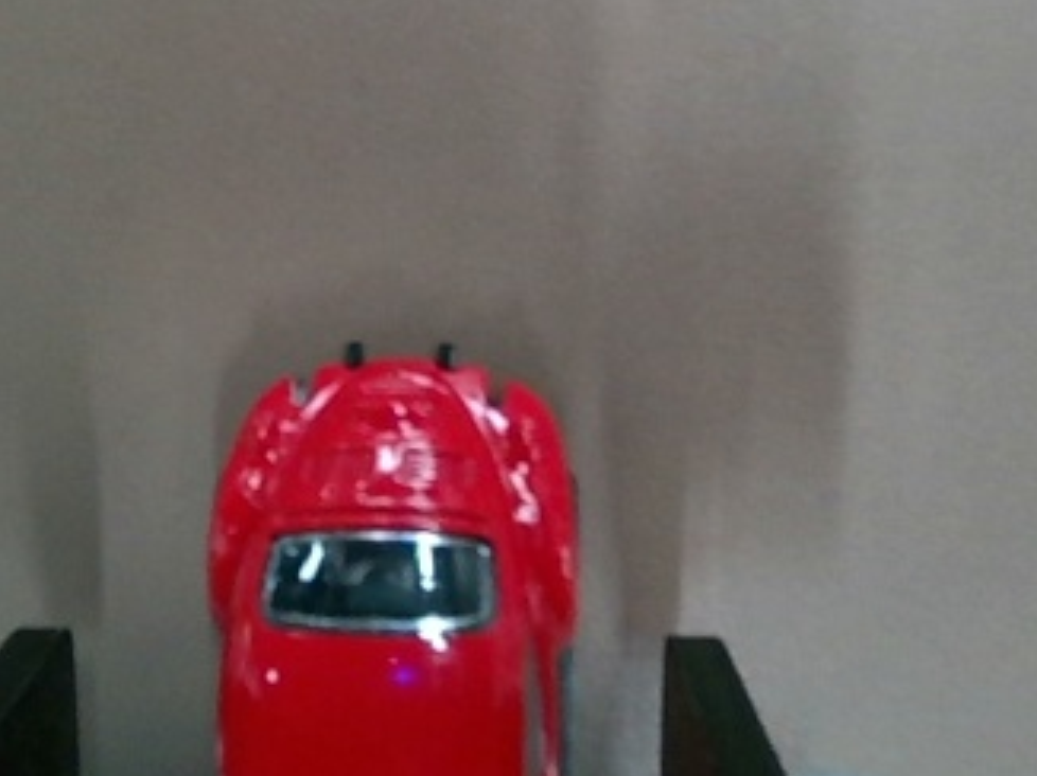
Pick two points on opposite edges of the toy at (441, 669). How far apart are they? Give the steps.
Actual size ≈ 3.2 cm
Endpoints: (224, 669), (564, 669)
Size in pixels = 564 − 224 = 340 px
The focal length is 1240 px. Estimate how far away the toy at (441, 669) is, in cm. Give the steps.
Distance = focal length × actual size / size in pixels = 1240 × 3.2 / 340 = 11.7 cm
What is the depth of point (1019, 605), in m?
0.126
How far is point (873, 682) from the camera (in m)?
0.128
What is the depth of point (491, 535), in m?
0.112
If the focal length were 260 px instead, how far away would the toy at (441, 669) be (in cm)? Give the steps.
Distance = focal length × actual size / size in pixels = 260 × 3.2 / 340 = 2.4 cm
